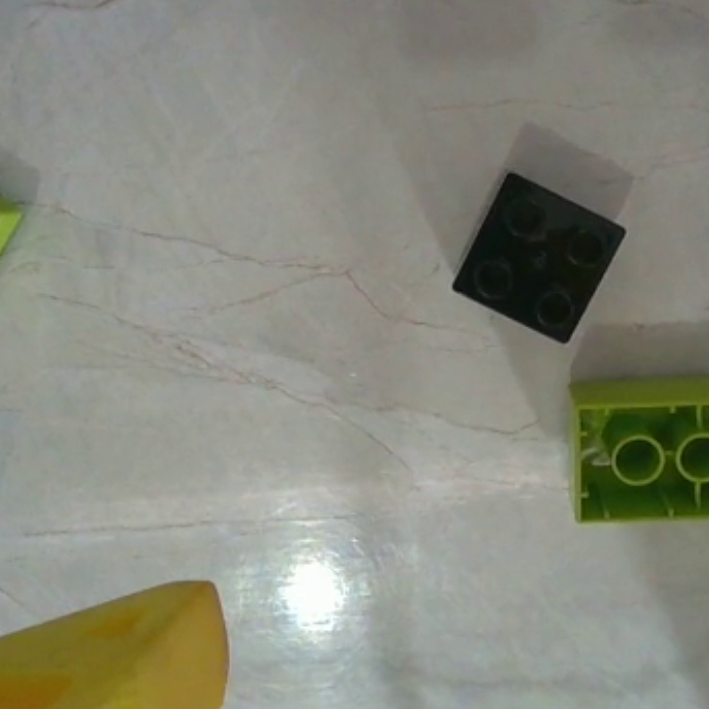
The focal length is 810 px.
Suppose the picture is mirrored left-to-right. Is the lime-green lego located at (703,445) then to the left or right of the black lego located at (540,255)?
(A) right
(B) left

B

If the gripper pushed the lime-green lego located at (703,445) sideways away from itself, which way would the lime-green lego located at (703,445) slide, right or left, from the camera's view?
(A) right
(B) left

A

